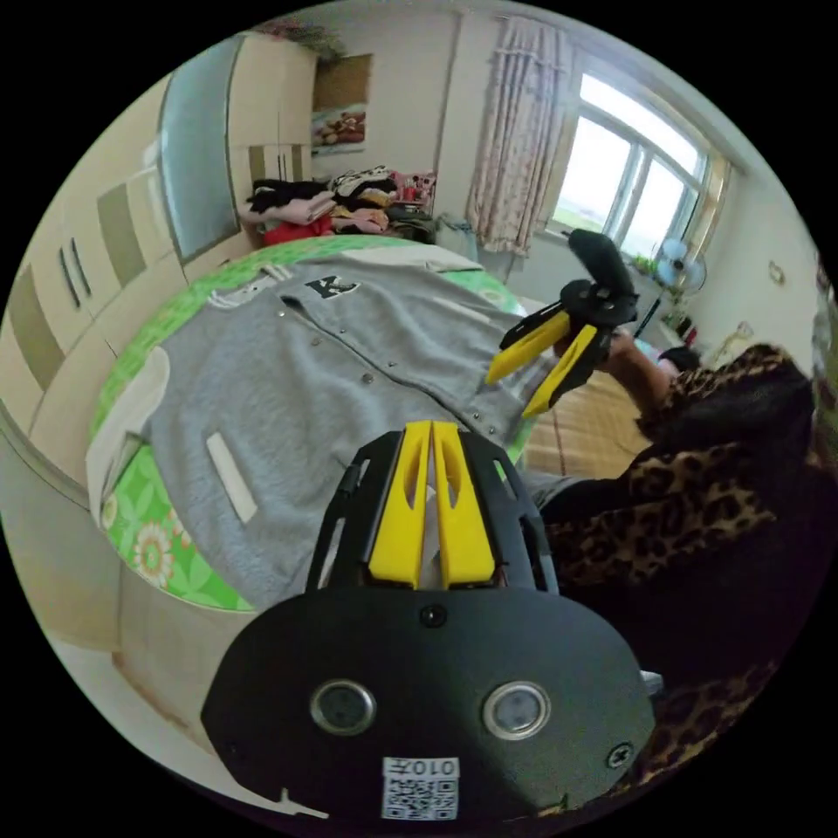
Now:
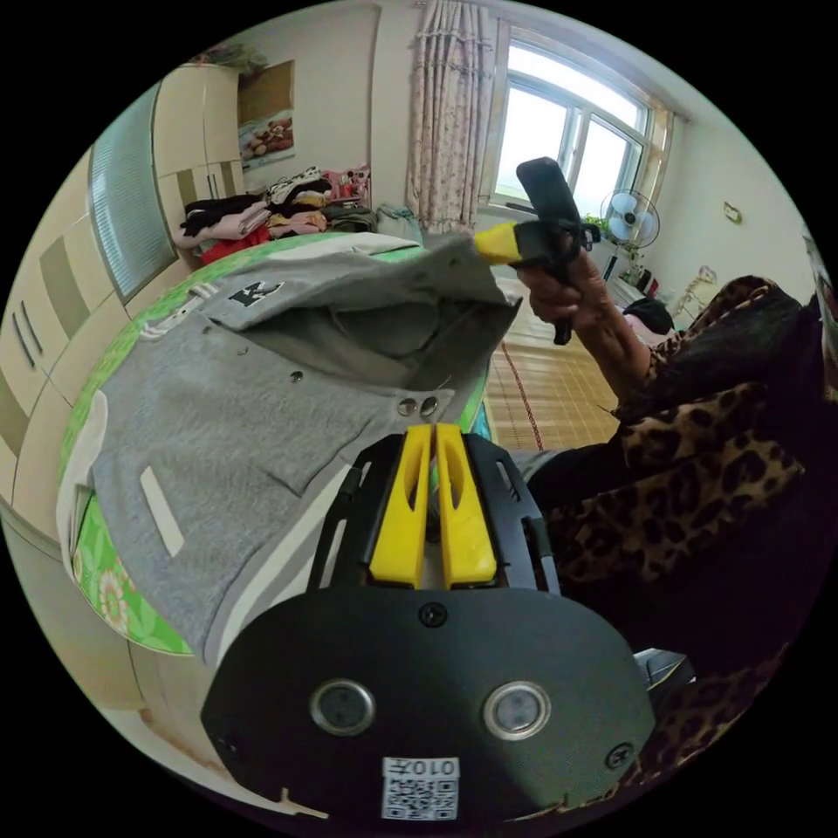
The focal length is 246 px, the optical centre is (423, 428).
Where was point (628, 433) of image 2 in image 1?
[635, 467]
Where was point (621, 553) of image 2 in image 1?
[614, 561]
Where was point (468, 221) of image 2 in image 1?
[523, 243]
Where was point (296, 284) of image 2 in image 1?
[372, 288]
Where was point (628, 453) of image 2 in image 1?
[632, 484]
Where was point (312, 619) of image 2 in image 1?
on the gripper
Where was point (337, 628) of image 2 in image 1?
on the gripper
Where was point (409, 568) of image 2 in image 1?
on the gripper
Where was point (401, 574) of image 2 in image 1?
on the gripper
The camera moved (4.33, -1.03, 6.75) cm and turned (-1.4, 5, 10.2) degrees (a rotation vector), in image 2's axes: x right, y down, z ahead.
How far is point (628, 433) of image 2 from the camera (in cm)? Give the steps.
Match in image 1: (635, 467)
Lens distortion: too large to triangulate
Depth: about 22.7 cm
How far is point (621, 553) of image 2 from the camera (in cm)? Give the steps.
Match in image 1: (614, 561)
Lens distortion: too large to triangulate
Depth: about 18.8 cm
